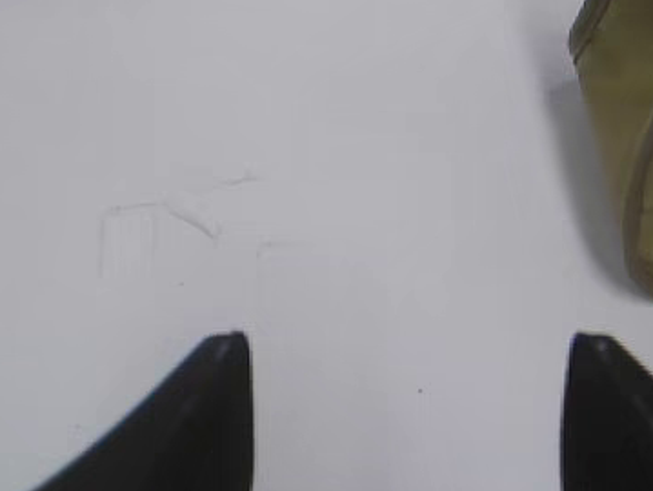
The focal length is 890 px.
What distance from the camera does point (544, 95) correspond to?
0.454 meters

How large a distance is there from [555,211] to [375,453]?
141 mm

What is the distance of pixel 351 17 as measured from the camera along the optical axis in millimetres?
502

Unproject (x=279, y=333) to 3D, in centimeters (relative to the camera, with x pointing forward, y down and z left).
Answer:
(39.1, 3.7, 2.0)

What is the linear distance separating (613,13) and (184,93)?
22.4 centimetres

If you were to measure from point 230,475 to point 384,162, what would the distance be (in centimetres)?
33.8

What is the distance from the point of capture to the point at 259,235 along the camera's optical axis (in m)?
0.421

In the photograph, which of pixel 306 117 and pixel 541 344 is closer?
pixel 541 344

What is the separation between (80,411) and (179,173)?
0.409ft

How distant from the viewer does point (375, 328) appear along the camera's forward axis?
1.269 feet

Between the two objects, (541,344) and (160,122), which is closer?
(541,344)

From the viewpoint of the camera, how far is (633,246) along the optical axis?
0.358 m

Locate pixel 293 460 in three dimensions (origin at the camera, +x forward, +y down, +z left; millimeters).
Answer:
(358, 83, 12)

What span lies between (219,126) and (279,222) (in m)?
0.071

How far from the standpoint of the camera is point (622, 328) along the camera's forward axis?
14.72 inches

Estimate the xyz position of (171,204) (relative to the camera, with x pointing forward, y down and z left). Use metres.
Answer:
(0.436, -0.020, 0.074)

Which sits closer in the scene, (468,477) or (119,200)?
(468,477)

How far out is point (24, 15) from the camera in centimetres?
52.5

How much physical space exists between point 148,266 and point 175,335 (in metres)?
0.040

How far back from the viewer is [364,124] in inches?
17.85

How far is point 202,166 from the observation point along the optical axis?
0.448m
